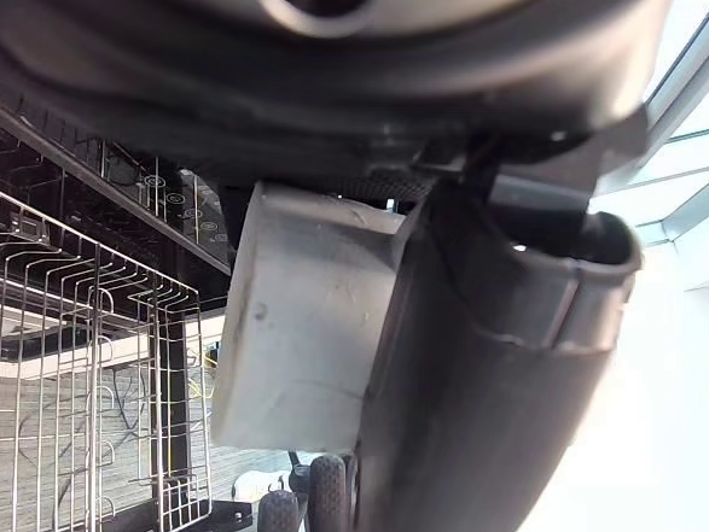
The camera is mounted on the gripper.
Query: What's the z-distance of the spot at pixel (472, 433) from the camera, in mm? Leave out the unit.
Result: 54
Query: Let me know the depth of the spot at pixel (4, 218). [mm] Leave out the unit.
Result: 379
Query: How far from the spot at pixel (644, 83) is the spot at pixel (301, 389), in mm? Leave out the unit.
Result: 82
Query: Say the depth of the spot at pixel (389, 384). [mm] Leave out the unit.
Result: 67
